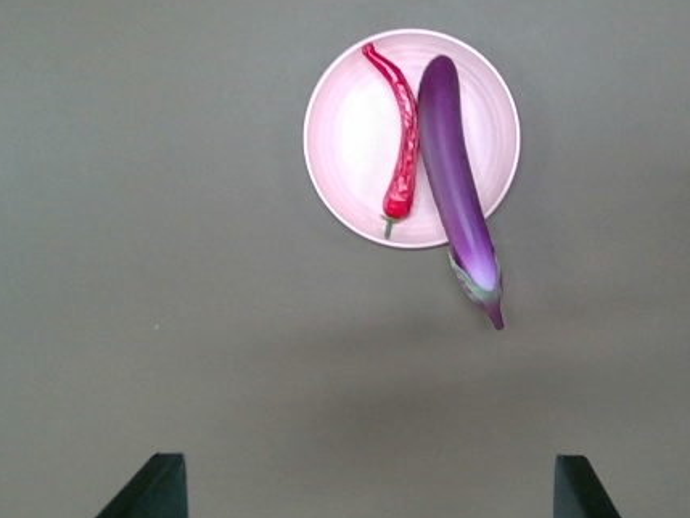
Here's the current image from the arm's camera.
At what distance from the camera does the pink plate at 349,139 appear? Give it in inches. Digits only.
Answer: 23
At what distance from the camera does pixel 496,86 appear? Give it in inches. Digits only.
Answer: 21
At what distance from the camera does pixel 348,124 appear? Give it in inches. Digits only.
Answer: 23
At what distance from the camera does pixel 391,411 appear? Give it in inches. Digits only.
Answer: 24
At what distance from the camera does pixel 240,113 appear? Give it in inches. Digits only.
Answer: 24
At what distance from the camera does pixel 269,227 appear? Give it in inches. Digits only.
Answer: 24
